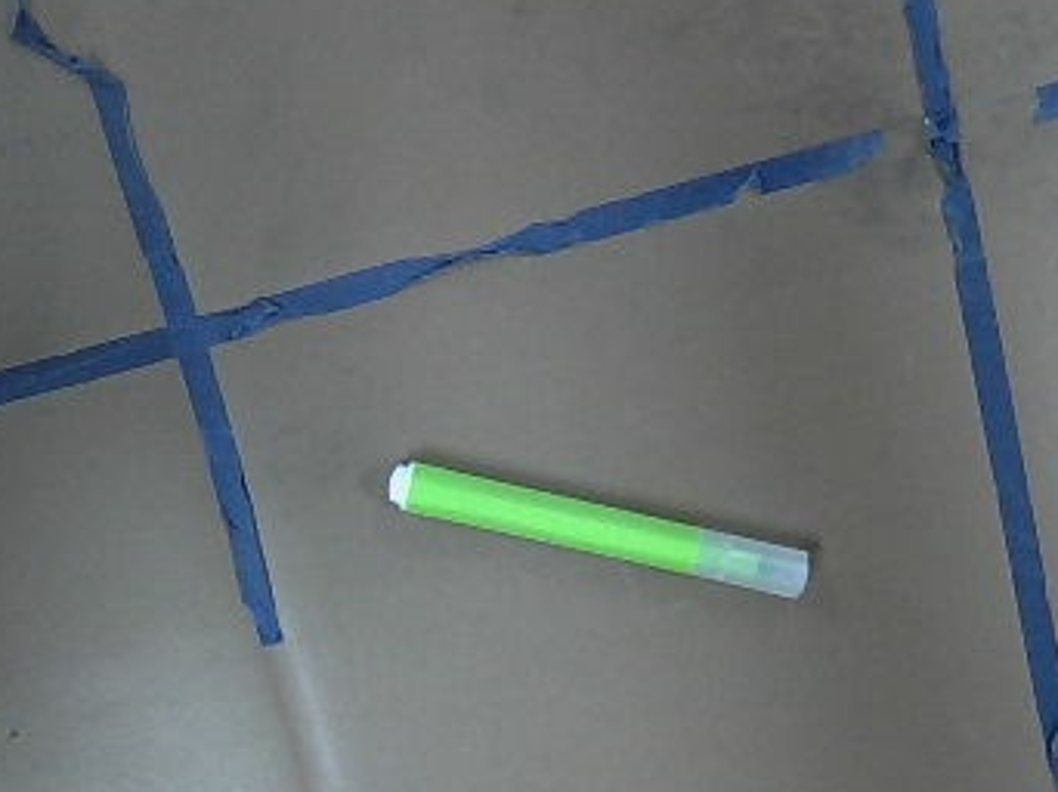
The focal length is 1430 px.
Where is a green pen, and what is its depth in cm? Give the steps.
Location: (601, 524)
Edges: (391, 482), (811, 576)
Span in the image = √((811 − 391)² + (576 − 482)²) = 430 px
Real span ≈ 13.4 cm
Depth = focal length × real span ÷ span in the image = 1430 × 13.4 ÷ 430 = 44.6 cm
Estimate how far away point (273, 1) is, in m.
0.425
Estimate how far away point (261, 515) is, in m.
0.456
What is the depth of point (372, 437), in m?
0.451
